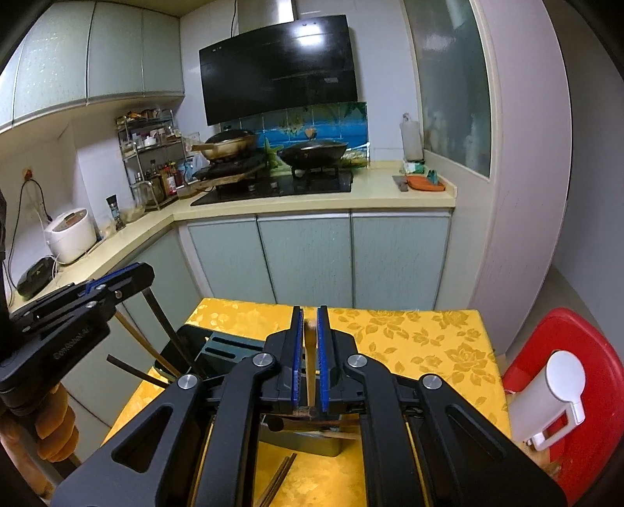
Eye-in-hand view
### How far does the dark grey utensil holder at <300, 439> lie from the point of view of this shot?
Approximately 202 millimetres.

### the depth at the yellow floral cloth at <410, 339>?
Approximately 401 millimetres.

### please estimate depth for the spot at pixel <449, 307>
About 799 millimetres.

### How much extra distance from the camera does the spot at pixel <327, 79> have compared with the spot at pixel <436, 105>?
It's 149 millimetres deeper.

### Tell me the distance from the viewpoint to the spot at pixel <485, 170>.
About 497 millimetres.

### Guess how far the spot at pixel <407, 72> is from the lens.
The depth is 936 millimetres.

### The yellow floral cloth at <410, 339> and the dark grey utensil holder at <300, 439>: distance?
Around 282 millimetres, point to point.

